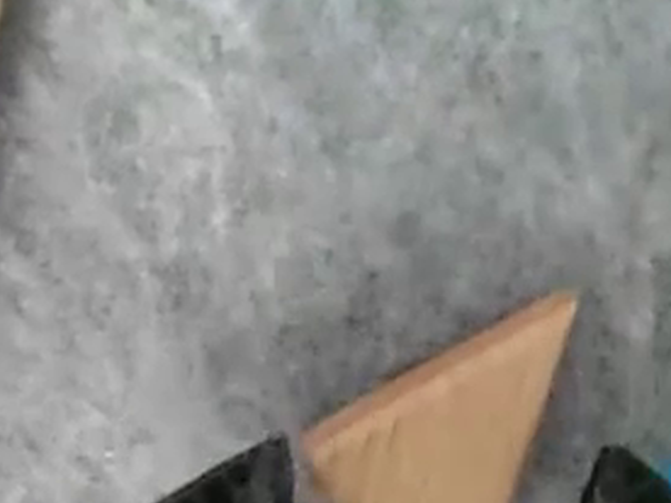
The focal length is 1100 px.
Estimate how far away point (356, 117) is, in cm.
12.0
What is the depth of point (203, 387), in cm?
12.6
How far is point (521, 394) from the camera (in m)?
0.120
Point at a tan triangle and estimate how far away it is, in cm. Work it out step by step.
Position in the image: (419, 462)
Edge pixels: (318, 427), (514, 492)
Span in the image = sqrt((514 - 318)**2 + (492 - 427)**2) = 206 px
Actual span ~ 2.3 cm
Distance from the camera = focal length * actual span / span in the image = 1100 * 2.3 / 206 = 12.3 cm
